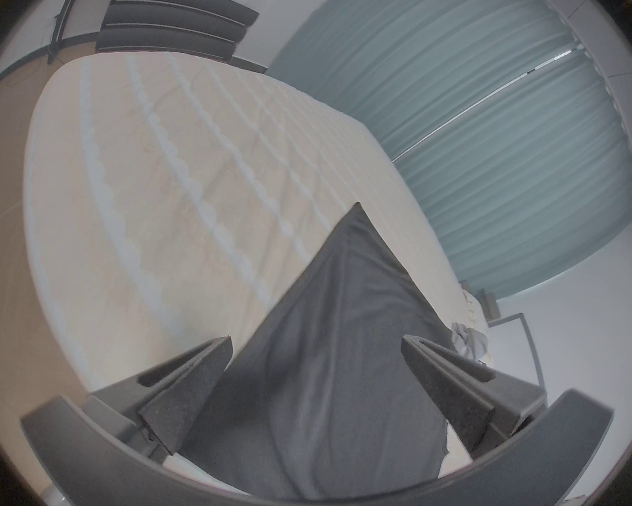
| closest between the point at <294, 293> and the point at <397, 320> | the point at <294, 293> |
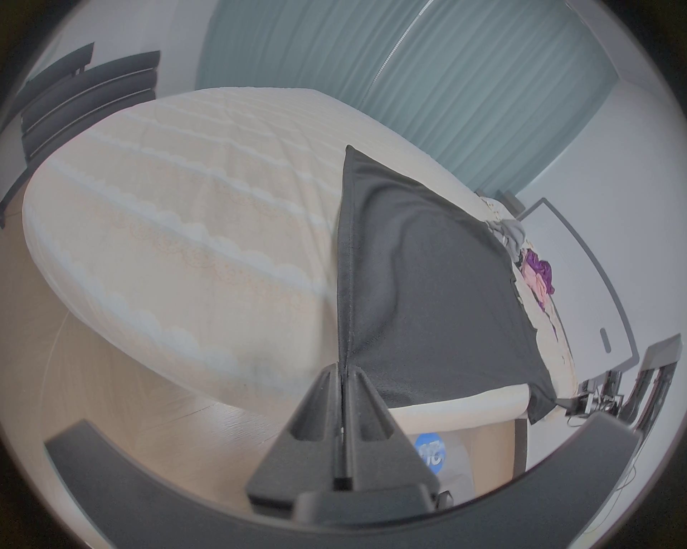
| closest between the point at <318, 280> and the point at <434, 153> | the point at <318, 280> |
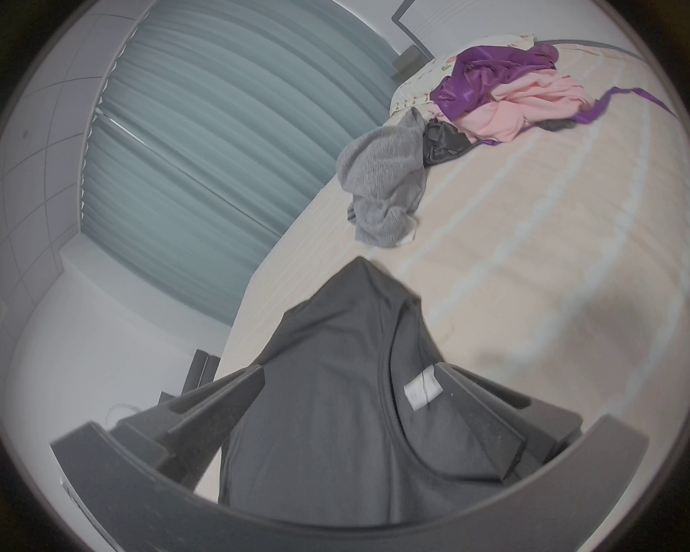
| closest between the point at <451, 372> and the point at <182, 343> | the point at <451, 372> |
